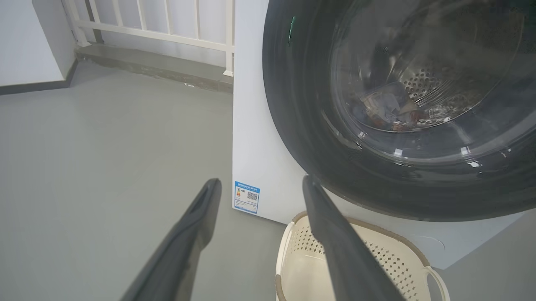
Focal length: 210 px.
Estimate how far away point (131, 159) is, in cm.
67.6
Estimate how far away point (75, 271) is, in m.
0.410
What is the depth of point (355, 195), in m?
0.361
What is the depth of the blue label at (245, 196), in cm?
56.0
